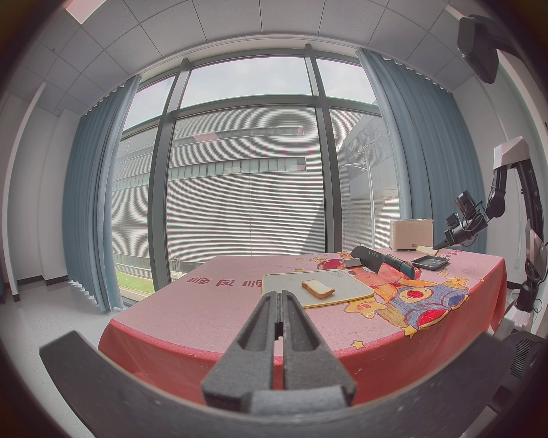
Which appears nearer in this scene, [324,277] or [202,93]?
[324,277]

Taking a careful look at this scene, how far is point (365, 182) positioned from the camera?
224 millimetres

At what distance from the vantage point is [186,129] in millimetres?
223

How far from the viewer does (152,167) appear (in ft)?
0.630

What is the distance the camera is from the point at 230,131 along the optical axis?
22.4 centimetres

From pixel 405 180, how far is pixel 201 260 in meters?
0.332

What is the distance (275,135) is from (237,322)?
0.248 meters

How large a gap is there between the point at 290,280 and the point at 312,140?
0.733ft

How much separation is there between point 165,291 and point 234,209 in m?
0.172

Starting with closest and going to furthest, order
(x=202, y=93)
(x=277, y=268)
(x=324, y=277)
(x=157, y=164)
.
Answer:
(x=324, y=277), (x=277, y=268), (x=157, y=164), (x=202, y=93)

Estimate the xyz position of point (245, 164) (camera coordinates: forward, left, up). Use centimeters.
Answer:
(22.5, 4.6, 8.5)

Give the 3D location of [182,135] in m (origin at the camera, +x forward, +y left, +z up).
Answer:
(0.224, 0.167, 0.151)

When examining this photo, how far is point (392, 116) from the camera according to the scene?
0.168 metres

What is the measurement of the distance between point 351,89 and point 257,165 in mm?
248

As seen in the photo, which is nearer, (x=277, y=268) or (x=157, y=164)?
(x=277, y=268)

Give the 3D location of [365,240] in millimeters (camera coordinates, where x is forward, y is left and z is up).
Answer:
(225, -152, -37)

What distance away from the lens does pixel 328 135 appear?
194 mm

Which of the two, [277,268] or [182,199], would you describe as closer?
[277,268]

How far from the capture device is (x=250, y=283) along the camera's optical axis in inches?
3.01

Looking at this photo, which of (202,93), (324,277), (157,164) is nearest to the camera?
(324,277)

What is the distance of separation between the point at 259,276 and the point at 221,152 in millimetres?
214

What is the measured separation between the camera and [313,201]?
0.223 m

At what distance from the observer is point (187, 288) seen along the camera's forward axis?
2.65 inches
